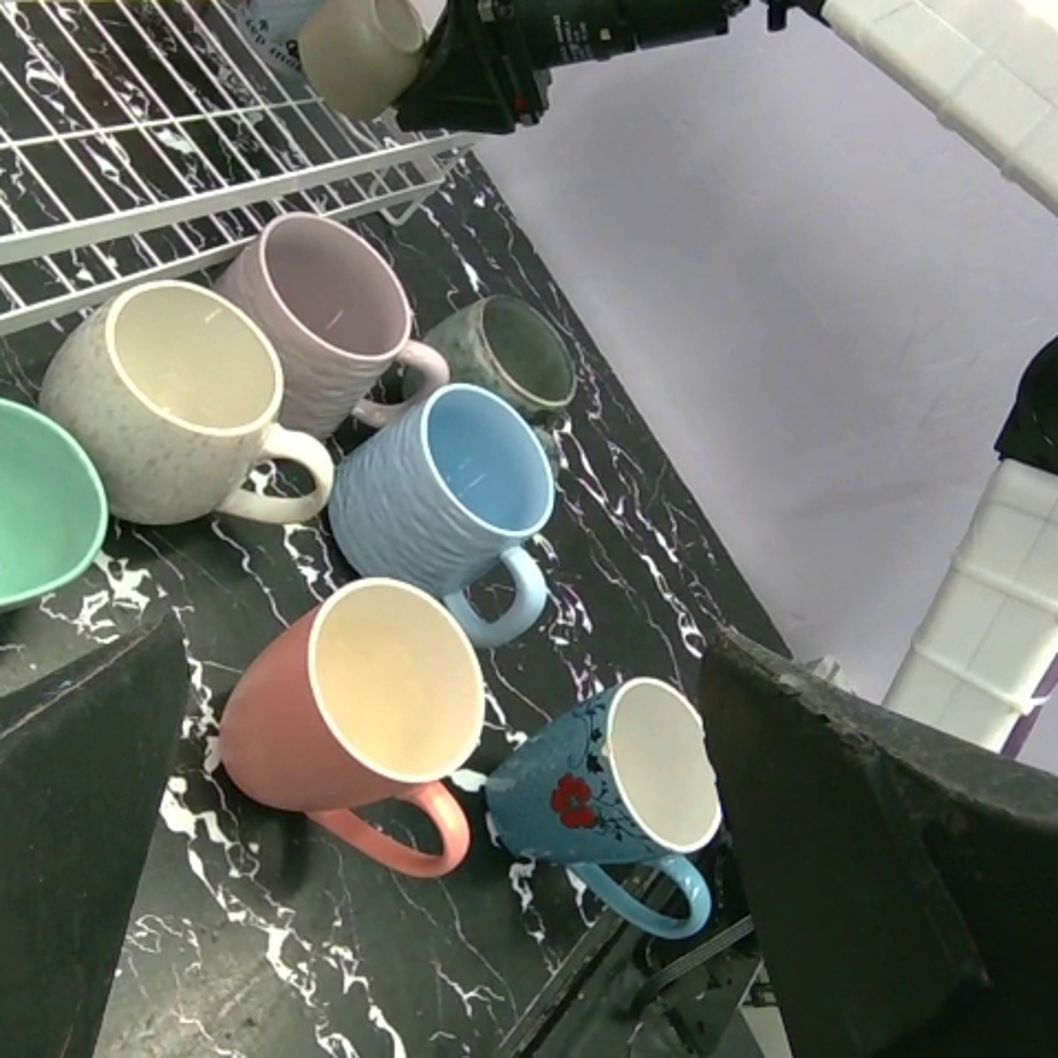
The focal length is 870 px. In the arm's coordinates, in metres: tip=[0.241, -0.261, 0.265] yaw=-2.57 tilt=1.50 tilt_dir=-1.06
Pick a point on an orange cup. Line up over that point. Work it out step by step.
Orange cup: at (360, 706)
Going straight down, the gripper lands at: (16, 891)
Gap right in the picture ~ 0.107 m
Gap up in the picture ~ 0.083 m
Picture right, in the arm's axes = (cos(yaw), sin(yaw)) = (cos(-2.57), sin(-2.57)) = (-0.841, -0.541)
Picture up, in the arm's axes = (-sin(yaw), cos(yaw)) = (0.541, -0.841)
Move = gap right * picture right + gap up * picture up = 0.107 * (-0.841, -0.541) + 0.083 * (0.541, -0.841) = (-0.045, -0.128) m
Goal = tip + move = (0.241, -0.261) + (-0.045, -0.128) = (0.196, -0.389) m
Distance to move = sqrt((-0.045)**2 + (-0.128)**2) = 0.136 m
Lined up before the move (within 0.02 m)? 0.136 >= 0.02, so no
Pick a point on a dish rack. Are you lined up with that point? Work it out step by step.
Dish rack: at (76, 181)
Going straight down, the gripper lands at: (16, 891)
Gap right in the picture ~ -0.071 m (measured in the arm's xy plane; from this camera angle, the point appears right of the landing spot)
Gap up in the picture ~ 0.358 m
Picture right, in the arm's axes = (cos(yaw), sin(yaw)) = (cos(-2.57), sin(-2.57)) = (-0.841, -0.541)
Picture up, in the arm's axes = (-sin(yaw), cos(yaw)) = (0.541, -0.841)
Move = gap right * picture right + gap up * picture up = -0.071 * (-0.841, -0.541) + 0.358 * (0.541, -0.841) = (0.253, -0.263) m
Goal = tip + move = (0.241, -0.261) + (0.253, -0.263) = (0.494, -0.524) m
Distance to move = sqrt(0.253**2 + (-0.263)**2) = 0.365 m
Lined up (within 0.02 m)? 0.365 >= 0.02, so no
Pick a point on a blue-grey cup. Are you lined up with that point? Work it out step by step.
Blue-grey cup: at (609, 783)
Going straight down, the gripper lands at: (16, 891)
Gap right in the picture ~ 0.208 m
Gap up in the picture ~ 0.057 m
Picture right, in the arm's axes = (cos(yaw), sin(yaw)) = (cos(-2.57), sin(-2.57)) = (-0.841, -0.541)
Picture up, in the arm's axes = (-sin(yaw), cos(yaw)) = (0.541, -0.841)
Move = gap right * picture right + gap up * picture up = 0.208 * (-0.841, -0.541) + 0.057 * (0.541, -0.841) = (-0.144, -0.160) m
Goal = tip + move = (0.241, -0.261) + (-0.144, -0.160) = (0.097, -0.421) m
Distance to move = sqrt((-0.144)**2 + (-0.160)**2) = 0.215 m
Lined up (within 0.02 m)? 0.215 >= 0.02, so no
